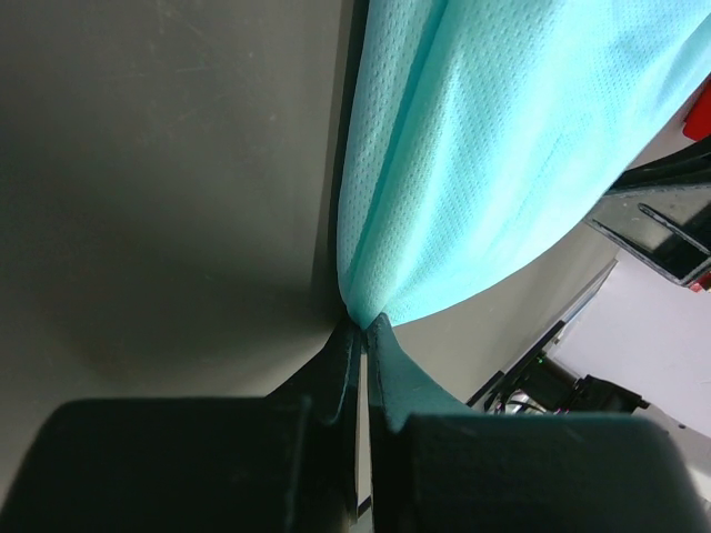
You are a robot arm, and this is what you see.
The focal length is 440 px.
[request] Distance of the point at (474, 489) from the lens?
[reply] Around 3.0 centimeters.
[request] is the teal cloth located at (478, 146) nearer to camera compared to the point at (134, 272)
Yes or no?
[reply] No.
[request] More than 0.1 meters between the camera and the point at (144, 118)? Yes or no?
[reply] No.
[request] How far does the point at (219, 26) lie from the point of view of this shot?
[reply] Around 6.5 centimeters.
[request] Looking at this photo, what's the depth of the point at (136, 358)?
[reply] Around 9.1 centimeters.
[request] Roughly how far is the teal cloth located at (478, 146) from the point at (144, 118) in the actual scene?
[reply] Around 8.2 centimeters.
